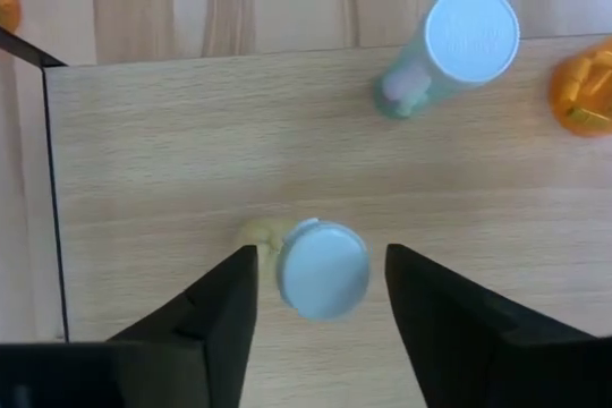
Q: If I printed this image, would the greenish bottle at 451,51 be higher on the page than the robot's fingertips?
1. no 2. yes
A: 2.
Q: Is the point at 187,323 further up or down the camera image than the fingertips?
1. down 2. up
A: 1.
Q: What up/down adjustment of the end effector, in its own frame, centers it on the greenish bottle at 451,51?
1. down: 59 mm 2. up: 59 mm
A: 2.
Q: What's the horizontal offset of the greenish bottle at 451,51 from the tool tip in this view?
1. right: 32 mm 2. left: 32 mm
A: 1.
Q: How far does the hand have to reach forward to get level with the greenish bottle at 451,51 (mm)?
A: 12 mm.
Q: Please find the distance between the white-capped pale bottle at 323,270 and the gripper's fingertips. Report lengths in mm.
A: 8 mm.
